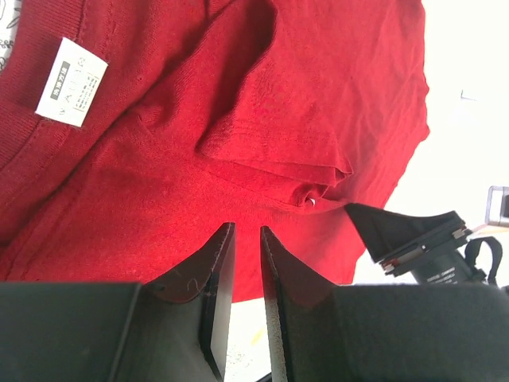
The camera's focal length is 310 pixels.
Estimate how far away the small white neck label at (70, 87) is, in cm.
10.2
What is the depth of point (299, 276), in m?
0.084
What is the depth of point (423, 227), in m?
0.336
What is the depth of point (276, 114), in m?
0.196
